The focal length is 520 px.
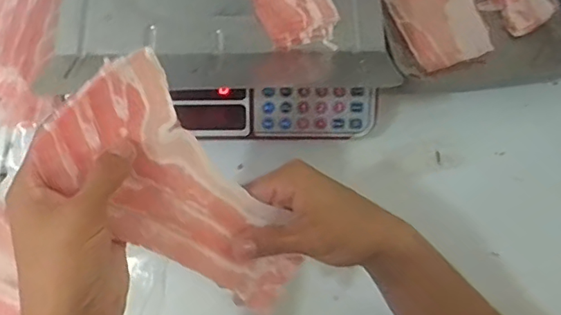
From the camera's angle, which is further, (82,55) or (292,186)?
(82,55)

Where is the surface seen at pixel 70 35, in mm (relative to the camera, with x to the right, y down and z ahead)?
(-226, -131, 539)

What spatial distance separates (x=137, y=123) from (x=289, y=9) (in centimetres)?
25.7

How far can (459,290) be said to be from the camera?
0.436 meters

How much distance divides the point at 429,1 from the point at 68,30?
1.433 ft

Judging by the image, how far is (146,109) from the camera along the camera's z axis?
1.140ft

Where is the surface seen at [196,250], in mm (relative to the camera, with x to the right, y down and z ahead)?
(-62, 68, 381)

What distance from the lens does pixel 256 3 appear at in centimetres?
55.5

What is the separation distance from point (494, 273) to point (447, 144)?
15.2cm

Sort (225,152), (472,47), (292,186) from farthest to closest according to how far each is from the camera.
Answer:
(472,47)
(225,152)
(292,186)

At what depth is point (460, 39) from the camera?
2.157ft

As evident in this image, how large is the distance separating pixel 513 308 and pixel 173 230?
387 millimetres

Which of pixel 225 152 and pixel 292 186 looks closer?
pixel 292 186

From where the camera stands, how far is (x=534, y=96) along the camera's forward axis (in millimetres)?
650

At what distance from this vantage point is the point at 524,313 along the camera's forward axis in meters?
0.568

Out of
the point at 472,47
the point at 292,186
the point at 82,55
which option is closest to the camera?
the point at 292,186

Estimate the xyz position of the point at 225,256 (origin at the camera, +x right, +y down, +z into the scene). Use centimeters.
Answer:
(-4.2, 7.5, 39.4)

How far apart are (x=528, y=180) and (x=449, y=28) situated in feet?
0.656

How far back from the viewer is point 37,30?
24.89 inches

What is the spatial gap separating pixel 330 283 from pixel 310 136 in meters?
0.159

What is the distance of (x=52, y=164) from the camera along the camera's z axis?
32.5 cm

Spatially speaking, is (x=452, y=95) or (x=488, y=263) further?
(x=452, y=95)

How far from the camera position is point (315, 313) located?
1.829ft
